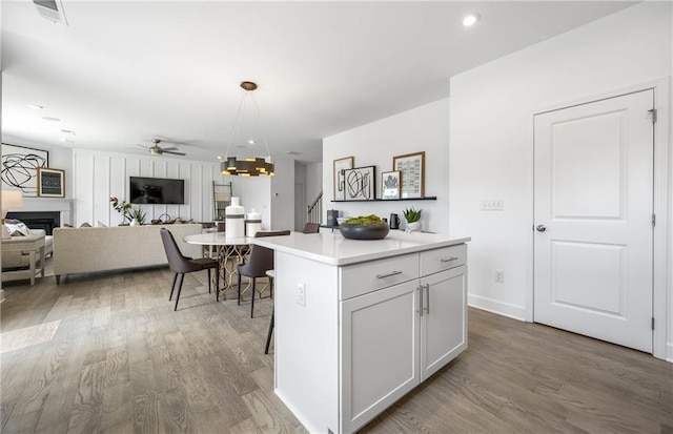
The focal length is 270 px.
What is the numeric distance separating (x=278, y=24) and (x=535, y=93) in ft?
7.74

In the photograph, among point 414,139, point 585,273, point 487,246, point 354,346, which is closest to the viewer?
point 354,346

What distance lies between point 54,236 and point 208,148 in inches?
146

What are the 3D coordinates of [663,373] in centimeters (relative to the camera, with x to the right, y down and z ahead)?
(210, 101, 173)

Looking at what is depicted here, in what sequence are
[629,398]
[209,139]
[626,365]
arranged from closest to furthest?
1. [629,398]
2. [626,365]
3. [209,139]

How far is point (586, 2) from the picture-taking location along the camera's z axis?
1.98m

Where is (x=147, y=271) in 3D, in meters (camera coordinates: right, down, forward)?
(-3.28, 0.95, 4.69)

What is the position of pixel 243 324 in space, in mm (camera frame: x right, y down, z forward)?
(-885, 1020, 2566)

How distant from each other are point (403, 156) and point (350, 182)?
119cm

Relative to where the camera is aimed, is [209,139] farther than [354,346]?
Yes

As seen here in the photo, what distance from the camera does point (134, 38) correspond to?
2.35m

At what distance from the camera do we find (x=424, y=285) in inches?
59.4

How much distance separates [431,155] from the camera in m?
3.83

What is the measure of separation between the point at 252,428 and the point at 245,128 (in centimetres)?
481

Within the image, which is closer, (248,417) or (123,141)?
(248,417)

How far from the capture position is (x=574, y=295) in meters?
2.29

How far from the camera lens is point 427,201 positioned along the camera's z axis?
154 inches

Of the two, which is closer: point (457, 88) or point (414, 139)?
point (457, 88)

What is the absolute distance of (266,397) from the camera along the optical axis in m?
1.54

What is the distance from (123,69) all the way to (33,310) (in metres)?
2.73

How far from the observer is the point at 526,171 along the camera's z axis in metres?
2.54

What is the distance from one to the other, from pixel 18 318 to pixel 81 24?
110 inches

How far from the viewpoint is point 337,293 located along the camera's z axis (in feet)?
3.69
